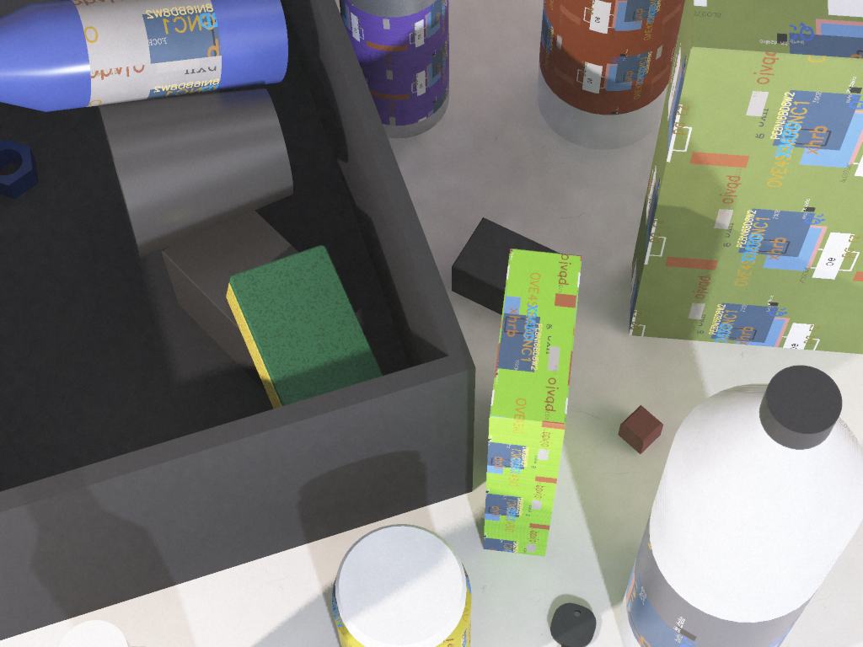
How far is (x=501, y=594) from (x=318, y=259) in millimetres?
220

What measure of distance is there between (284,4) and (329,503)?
373 mm

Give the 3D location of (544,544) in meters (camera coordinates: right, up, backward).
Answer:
(0.065, -0.127, -0.894)

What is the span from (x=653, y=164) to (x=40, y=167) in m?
0.416

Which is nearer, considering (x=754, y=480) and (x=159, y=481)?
(x=754, y=480)

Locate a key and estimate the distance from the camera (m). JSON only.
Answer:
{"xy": [573, 625], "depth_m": 0.889}

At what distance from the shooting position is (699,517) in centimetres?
66.9

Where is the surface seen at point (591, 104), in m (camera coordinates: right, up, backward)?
(0.103, 0.141, -1.001)

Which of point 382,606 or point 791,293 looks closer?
point 382,606

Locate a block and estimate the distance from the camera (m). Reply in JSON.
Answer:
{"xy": [640, 429], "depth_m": 0.929}

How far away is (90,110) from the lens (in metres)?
1.060

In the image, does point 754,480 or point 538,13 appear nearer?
point 754,480

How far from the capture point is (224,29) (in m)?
0.883

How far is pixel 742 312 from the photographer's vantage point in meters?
0.937

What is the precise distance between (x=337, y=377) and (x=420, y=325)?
56 millimetres

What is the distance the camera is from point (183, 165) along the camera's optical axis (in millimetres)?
872

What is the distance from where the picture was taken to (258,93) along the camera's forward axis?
90.3 cm

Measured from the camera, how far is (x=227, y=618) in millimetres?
898

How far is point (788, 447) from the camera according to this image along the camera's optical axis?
2.044ft
